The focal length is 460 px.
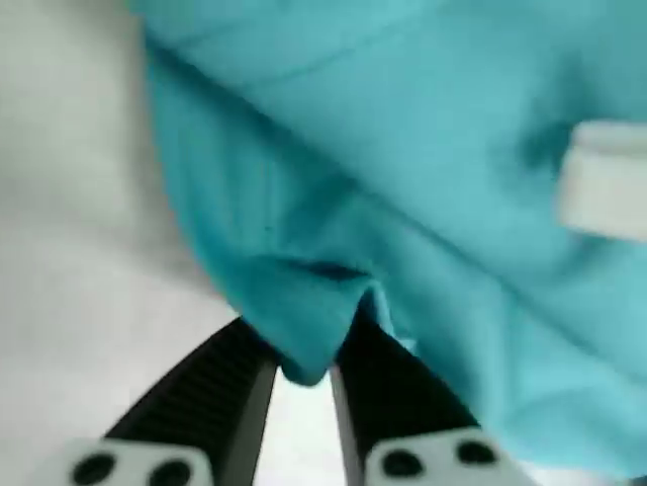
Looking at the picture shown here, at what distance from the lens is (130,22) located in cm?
7.5

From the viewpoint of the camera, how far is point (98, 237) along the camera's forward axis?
4.03 inches

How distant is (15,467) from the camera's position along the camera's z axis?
168mm

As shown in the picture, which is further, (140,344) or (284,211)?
(140,344)

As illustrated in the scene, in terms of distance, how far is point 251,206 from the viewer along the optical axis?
0.322 feet

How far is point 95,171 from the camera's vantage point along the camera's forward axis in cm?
9.2

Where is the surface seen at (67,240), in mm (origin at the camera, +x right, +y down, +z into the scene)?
(-57, -1, 103)

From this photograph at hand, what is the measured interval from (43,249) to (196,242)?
3.6cm

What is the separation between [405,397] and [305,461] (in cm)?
9.3

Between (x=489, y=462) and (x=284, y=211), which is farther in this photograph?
(x=284, y=211)

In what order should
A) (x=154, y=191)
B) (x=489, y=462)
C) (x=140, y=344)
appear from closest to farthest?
(x=489, y=462) → (x=154, y=191) → (x=140, y=344)

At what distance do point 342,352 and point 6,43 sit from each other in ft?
0.287

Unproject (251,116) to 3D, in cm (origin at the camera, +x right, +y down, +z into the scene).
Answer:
(-1.4, -2.4, 8.7)

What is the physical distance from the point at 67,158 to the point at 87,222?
0.051 ft

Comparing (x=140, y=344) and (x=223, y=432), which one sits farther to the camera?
(x=140, y=344)

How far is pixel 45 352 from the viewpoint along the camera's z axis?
12.7cm

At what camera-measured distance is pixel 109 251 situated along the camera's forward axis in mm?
105

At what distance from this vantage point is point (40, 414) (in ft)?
0.480

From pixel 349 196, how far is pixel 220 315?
4.7 centimetres

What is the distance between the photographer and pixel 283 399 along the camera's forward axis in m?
0.143

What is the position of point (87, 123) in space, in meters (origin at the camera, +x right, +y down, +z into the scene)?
(-0.044, -0.022, 0.086)

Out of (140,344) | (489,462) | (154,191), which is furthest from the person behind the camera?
(140,344)
